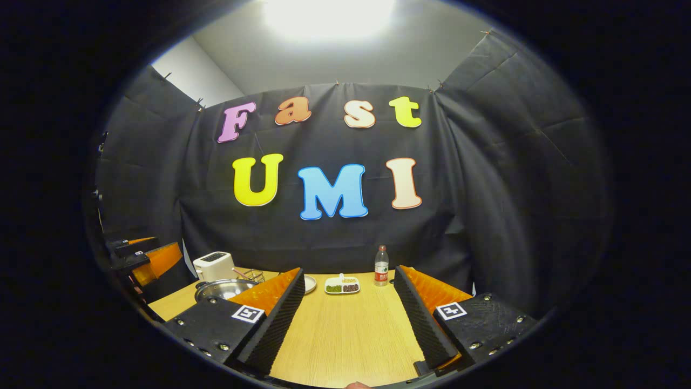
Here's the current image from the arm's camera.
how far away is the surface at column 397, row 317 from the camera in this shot 0.431 metres
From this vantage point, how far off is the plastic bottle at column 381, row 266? 0.676 metres
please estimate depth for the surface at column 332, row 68 1.728 metres
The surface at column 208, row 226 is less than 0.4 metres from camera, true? Nope
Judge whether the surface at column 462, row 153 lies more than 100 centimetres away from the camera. Nope
